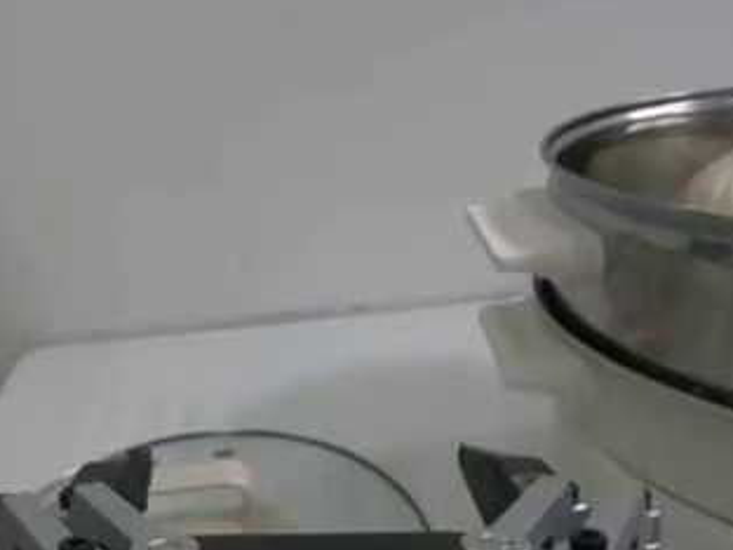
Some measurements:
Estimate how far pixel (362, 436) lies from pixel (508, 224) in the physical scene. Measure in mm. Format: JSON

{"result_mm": 247}

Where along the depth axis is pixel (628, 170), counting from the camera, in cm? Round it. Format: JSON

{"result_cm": 49}

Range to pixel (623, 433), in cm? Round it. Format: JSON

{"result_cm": 36}

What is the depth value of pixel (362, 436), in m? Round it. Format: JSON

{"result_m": 0.57}

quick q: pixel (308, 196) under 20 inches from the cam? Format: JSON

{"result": false}

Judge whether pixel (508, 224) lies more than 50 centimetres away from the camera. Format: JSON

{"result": false}

